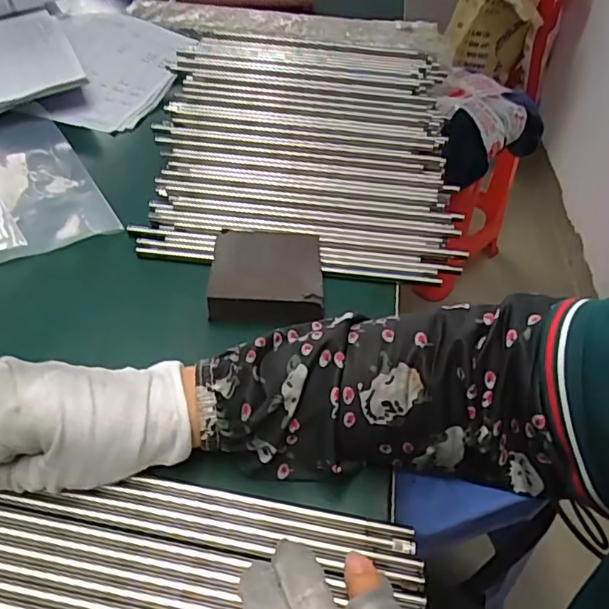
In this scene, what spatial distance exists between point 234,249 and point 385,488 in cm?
19.6

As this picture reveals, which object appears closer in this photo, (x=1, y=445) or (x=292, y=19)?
(x=1, y=445)

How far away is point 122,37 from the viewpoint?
2.254 ft

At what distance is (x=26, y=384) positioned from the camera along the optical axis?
0.872ft

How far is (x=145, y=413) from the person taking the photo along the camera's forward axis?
0.274 metres

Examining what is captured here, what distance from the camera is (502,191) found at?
1589mm

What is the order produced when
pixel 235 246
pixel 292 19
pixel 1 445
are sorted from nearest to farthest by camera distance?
pixel 1 445 < pixel 235 246 < pixel 292 19

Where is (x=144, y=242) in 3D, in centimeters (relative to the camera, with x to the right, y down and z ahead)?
(-13.1, -5.0, 44.3)

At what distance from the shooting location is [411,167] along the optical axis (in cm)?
50.6

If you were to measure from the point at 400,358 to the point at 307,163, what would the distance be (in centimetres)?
27.1

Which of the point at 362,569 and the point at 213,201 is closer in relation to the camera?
the point at 362,569

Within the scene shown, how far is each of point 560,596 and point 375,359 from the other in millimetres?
1153

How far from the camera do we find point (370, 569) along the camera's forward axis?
25.5 centimetres

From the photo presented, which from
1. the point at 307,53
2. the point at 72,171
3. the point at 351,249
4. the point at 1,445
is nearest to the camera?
the point at 1,445

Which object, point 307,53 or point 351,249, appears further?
point 307,53

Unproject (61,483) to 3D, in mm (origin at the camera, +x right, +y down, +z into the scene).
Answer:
(-124, 91, 272)

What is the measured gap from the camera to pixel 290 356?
0.300 m

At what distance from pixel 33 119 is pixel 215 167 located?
0.775ft

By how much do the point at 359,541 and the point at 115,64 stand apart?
0.605 metres

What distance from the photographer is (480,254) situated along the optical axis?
163.6 cm

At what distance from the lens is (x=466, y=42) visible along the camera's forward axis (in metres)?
1.839

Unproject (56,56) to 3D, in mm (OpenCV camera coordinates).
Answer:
(-280, -278, 616)

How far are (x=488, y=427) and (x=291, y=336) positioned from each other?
0.118 m
